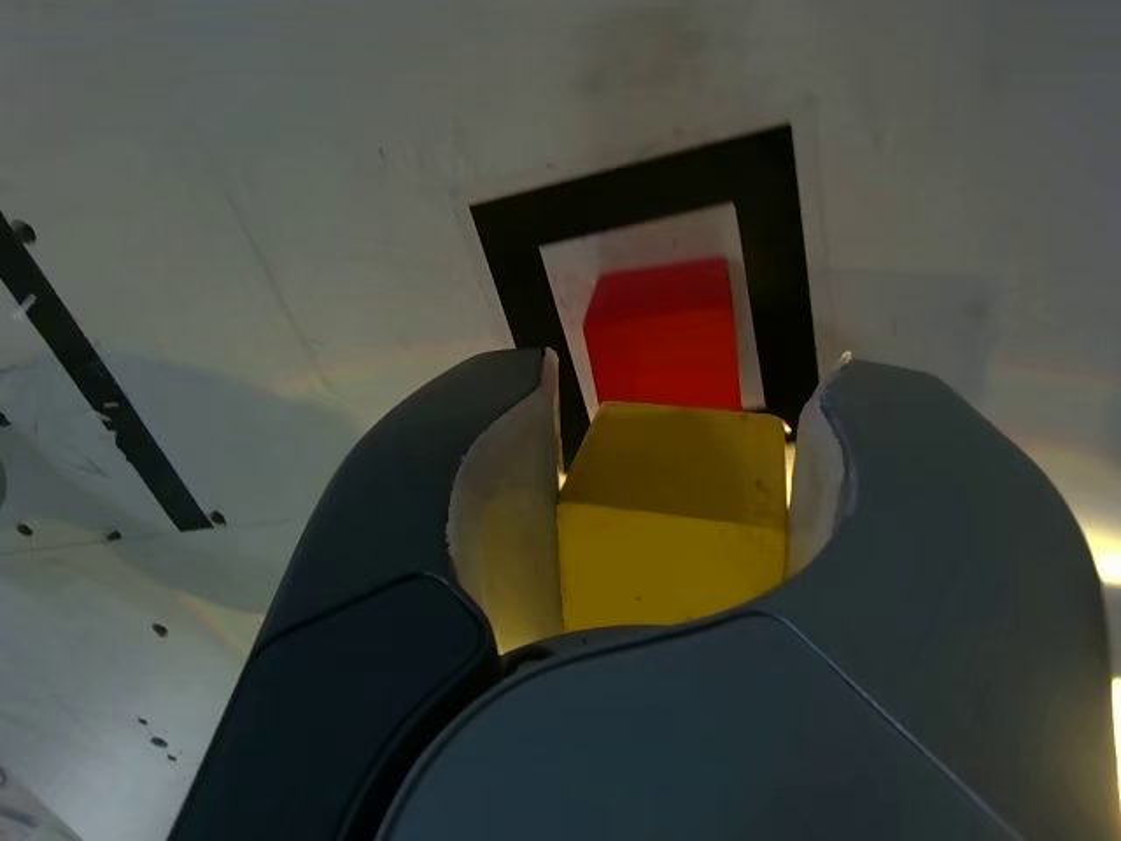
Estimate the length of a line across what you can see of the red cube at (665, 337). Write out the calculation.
Real size ≈ 4.0 cm
Opposite edges: (586, 343), (735, 333)
Apparent size = √((735 − 586)² + (343 − 333)²) = 149 px
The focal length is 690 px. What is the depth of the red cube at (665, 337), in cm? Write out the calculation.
Depth = focal length × real size / apparent size = 690 × 4.0 / 149 = 18.5 cm
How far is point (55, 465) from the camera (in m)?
0.311
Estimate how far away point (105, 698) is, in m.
0.411
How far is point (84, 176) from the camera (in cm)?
23.3
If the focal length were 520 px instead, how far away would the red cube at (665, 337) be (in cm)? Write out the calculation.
Depth = focal length × real size / apparent size = 520 × 4.0 / 149 = 14.0 cm
